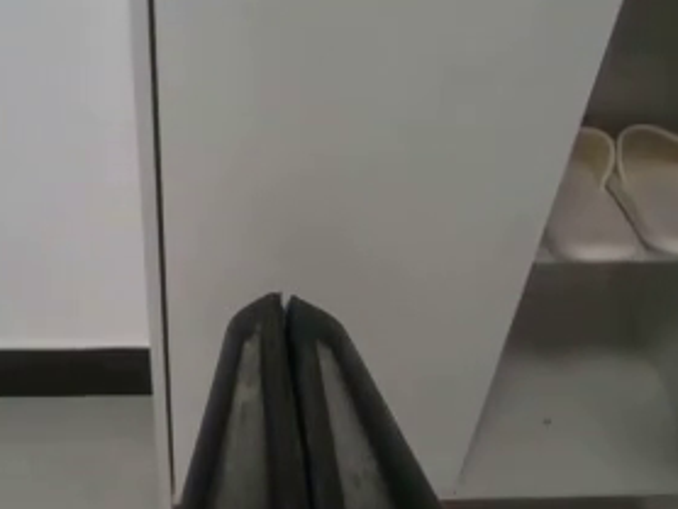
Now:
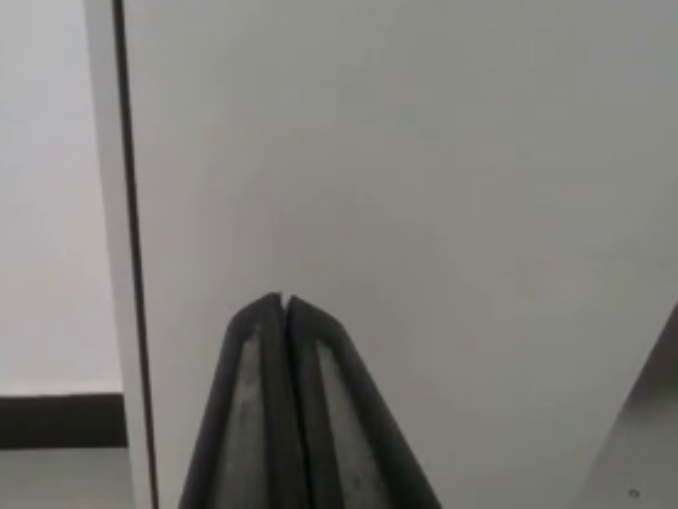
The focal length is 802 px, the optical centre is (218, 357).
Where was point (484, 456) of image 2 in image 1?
[412, 369]
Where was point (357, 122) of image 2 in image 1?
[308, 127]
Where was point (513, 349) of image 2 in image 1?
[425, 285]
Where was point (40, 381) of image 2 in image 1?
[72, 335]
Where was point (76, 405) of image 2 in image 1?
[108, 357]
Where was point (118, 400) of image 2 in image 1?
[145, 354]
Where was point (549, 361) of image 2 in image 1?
[452, 295]
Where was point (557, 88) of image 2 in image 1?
[437, 106]
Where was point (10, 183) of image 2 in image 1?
[56, 172]
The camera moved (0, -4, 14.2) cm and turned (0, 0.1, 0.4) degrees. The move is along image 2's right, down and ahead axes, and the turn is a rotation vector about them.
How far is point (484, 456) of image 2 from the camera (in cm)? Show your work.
In image 1: (412, 369)
Lens distortion: small
Corrected for the turn = (412, 369) rotated by (0, -0.1, -0.4) degrees = (411, 368)
Shift in y = 368 - 456 = -88 px
Pixels from centre = 368 - 357 = 11 px
Depth = (focal length * move down - pixels from centre * move ahead) / shift = (802 * (-4) - 11 * 14.2) / (-88) = (-3208 - 156.2) / (-88) = -3364.2 / (-88) = 38.2 cm
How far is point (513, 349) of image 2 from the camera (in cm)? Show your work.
In image 1: (425, 285)
Lens distortion: small
Corrected for the turn = (425, 285) rotated by (0, -0.1, -0.4) degrees = (423, 284)
Shift in x = 423 - 513 = -90 px
Pixels from centre = 423 - 218 = 205 px
Depth = (focal length * move right - pixels from centre * move ahead) / shift = (802 * 0 - 205 * 14.2) / (-90) = (0 - 2911) / (-90) = -2911 / (-90) = 32.3 cm
